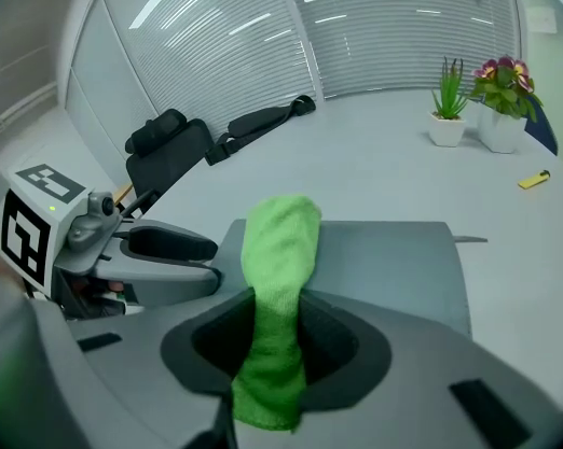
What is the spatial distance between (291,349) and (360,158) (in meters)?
0.249

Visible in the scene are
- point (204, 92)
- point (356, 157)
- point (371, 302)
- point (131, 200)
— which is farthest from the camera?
point (131, 200)

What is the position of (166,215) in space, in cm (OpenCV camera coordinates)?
(-25.2, -1.5, 31.1)

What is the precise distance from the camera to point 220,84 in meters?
0.645

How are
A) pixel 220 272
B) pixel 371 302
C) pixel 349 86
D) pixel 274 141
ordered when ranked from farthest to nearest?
pixel 349 86
pixel 274 141
pixel 220 272
pixel 371 302

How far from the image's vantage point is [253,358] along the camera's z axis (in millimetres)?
89

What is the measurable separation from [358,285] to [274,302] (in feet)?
0.187

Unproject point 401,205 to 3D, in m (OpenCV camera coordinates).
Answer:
(0.124, -0.018, 0.145)

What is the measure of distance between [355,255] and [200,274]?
121mm

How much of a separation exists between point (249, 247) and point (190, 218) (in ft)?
0.702

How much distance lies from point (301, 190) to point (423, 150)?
20.2 centimetres

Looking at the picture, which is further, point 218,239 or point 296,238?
point 218,239

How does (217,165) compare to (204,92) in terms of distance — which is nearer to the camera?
(217,165)

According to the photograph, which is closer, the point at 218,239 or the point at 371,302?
the point at 371,302

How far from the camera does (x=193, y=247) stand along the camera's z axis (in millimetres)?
166

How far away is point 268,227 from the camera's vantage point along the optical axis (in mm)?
109

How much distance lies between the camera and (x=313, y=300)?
85 millimetres

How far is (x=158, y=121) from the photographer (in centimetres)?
71.1

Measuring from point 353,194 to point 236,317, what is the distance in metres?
0.169

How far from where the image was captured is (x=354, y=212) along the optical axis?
0.161m

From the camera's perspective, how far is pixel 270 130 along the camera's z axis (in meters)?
0.500

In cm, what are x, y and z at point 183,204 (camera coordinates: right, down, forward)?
(-21.3, -4.2, 31.9)

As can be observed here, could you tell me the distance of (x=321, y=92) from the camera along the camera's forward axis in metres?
0.578
